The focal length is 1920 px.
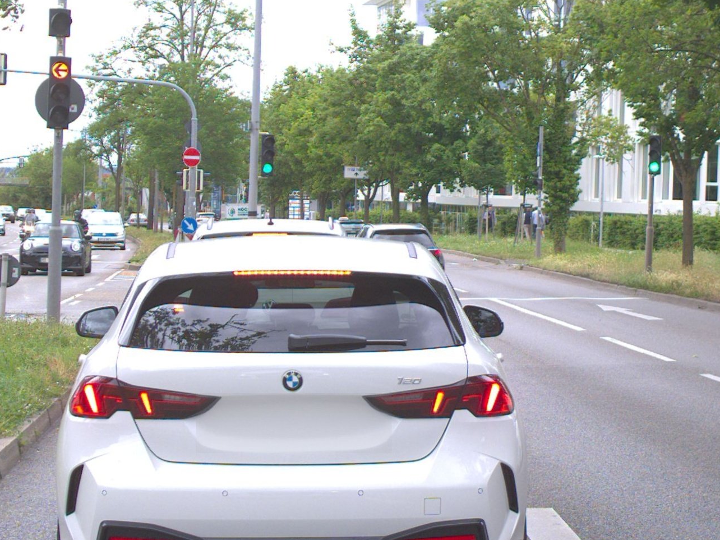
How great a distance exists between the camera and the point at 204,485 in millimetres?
6789

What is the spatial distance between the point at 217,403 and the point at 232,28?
71.2 m

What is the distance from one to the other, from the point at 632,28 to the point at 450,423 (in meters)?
32.7

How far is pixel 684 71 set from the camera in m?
38.4

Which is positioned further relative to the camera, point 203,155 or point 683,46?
point 203,155

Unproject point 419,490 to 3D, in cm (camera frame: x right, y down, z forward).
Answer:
(21, 78, 679)

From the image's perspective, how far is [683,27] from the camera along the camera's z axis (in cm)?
3840

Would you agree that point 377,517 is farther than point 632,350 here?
No

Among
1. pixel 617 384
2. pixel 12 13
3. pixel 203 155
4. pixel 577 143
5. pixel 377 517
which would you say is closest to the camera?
pixel 377 517

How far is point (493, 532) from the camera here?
22.3 ft

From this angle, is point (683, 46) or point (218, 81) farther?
point (218, 81)

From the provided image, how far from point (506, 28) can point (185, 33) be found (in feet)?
50.1

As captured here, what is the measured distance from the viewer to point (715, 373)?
784 inches

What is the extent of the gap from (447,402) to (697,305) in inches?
1125

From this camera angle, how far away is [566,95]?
226ft

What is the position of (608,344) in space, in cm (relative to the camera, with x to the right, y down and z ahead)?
(319, 95, 2473)

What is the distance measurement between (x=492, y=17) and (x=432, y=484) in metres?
57.7

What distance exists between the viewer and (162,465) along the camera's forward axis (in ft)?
22.4

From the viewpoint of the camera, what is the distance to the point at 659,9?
128 ft

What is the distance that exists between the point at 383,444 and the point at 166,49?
73.9 metres

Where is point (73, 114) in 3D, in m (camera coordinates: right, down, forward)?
(-3.39, -1.83, 22.69)

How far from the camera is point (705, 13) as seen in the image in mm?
35590

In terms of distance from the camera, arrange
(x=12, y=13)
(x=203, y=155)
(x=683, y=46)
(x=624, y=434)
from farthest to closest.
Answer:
(x=203, y=155), (x=683, y=46), (x=12, y=13), (x=624, y=434)
